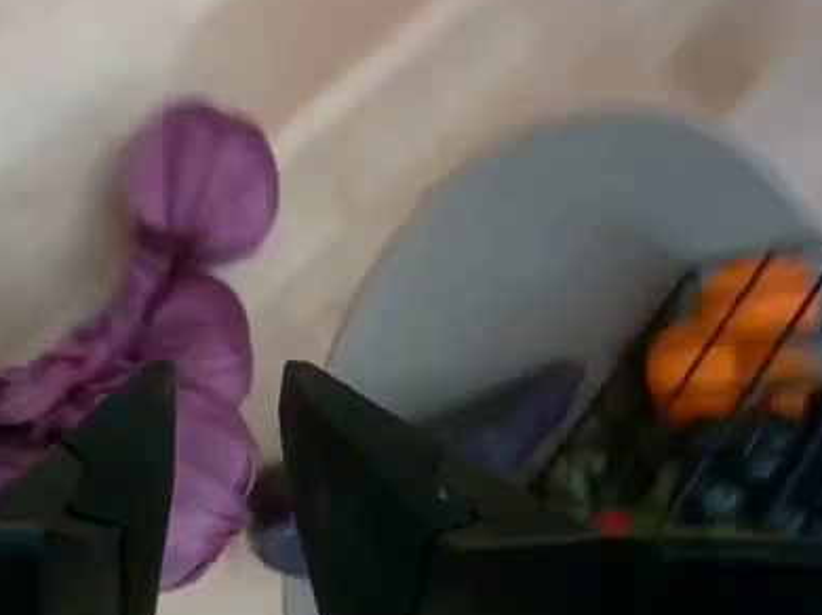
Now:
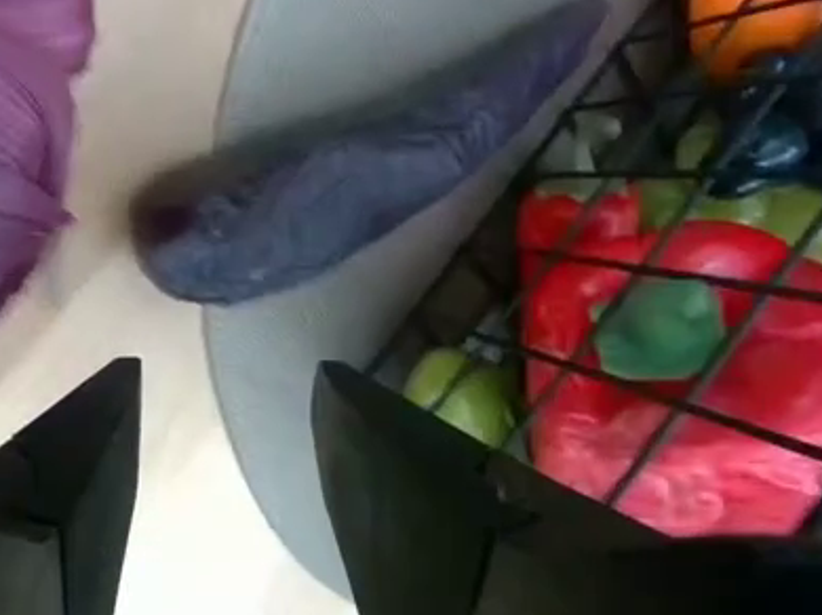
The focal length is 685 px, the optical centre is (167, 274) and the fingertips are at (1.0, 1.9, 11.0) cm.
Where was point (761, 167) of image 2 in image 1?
[711, 507]
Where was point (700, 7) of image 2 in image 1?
[654, 379]
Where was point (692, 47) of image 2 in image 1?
[654, 402]
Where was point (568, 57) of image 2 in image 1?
[558, 409]
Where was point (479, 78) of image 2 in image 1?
[493, 423]
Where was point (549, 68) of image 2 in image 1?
[545, 416]
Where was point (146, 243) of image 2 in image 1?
[253, 528]
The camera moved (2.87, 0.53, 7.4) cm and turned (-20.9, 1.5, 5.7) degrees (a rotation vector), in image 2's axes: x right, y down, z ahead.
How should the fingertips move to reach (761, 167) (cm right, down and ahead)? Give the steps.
In image 1: (711, 507)
Lens distortion: small
With the camera's turn undone = (711, 507) rotated by (20.9, -1.5, -5.7) degrees = (669, 197)
Shift in x = 669 - 761 = -92 px
Pixels from centre = 669 - 167 = 502 px
Depth = (focal length * move right - pixels from centre * move ahead) / shift = (685 * 2.87 - 502 * 7.4) / (-92) = (1965.95 - 3714.8) / (-92) = -1748.85 / (-92) = 19.0 cm
Right of the camera ~ 16.8 cm
Down from the camera ~ -3.0 cm
From the fingertips = (right, down, depth) - fingertips = (16.8, -3.0, 19.0) - (1.0, 1.9, 11.0) = (15.8, -4.9, 8.0) cm
Would the fingertips close on that exact spot? no
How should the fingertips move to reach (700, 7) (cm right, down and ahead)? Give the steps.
In image 1: (654, 379)
Lens distortion: too large to triangulate
Depth by eye ~ 21.2 cm
Right of the camera ~ 16.8 cm
Down from the camera ~ -8.4 cm
From the fingertips = (right, down, depth) - fingertips = (16.8, -8.4, 21.2) - (1.0, 1.9, 11.0) = (15.8, -10.3, 10.2) cm
Would the fingertips close on that exact spot? no
